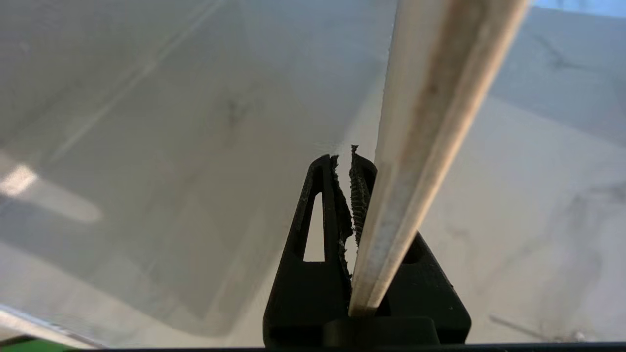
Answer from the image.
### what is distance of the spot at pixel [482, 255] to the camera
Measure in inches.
9.8

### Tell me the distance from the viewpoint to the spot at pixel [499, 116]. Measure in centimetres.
34.3

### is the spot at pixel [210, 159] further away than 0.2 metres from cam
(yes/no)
Yes.

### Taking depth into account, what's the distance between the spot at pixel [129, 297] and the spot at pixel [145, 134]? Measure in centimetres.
17.0

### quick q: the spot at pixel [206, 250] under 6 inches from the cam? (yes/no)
No.

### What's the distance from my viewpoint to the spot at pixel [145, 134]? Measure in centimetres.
33.1

